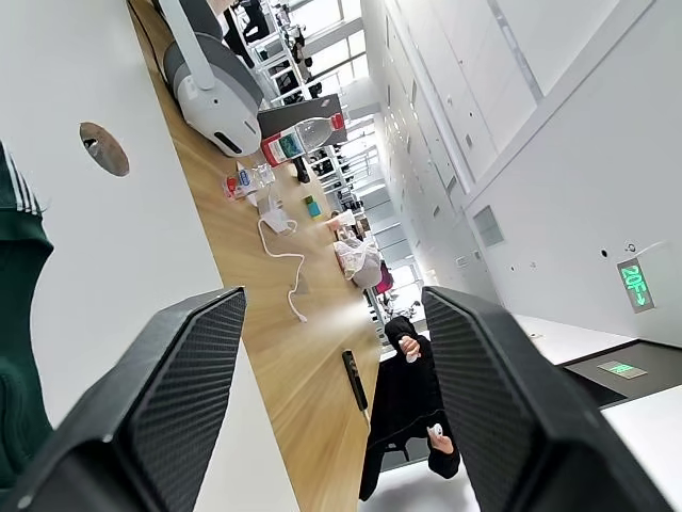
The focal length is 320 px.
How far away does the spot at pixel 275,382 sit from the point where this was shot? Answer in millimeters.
I'd say 430mm.
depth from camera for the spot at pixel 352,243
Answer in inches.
61.0in from the camera.
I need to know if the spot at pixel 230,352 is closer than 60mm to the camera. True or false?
False
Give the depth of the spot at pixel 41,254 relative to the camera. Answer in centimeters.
Looks like 18.8cm.
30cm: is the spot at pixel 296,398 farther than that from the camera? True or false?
True
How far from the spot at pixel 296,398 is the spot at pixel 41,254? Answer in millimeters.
Somewhere around 364mm.
